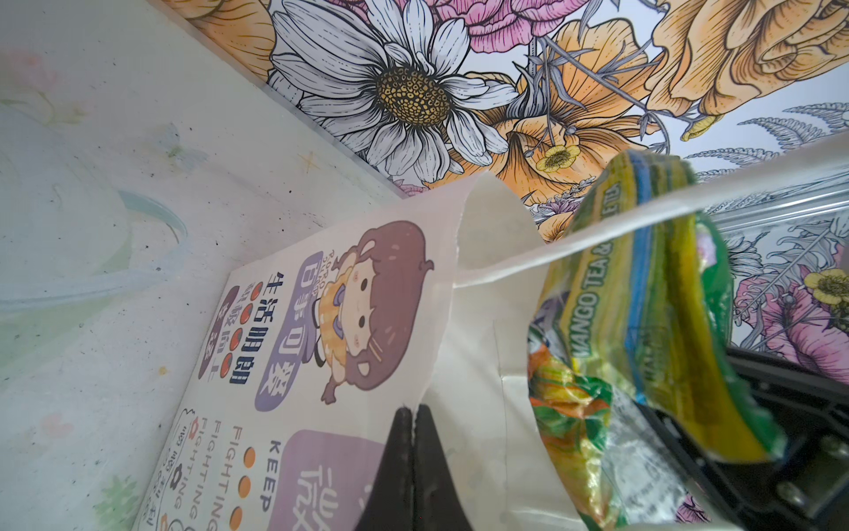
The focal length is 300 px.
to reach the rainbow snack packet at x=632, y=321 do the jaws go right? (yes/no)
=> yes
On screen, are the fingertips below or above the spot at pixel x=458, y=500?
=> The fingertips appear above the spot at pixel x=458, y=500 in the camera image.
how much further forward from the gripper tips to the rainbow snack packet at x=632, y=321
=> 0.8 centimeters from the fingertips.
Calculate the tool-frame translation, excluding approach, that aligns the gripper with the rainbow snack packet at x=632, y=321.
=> It's 6.4 centimeters to the right and 3.3 centimeters up.
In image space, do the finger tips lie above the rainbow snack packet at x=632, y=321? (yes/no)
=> No.
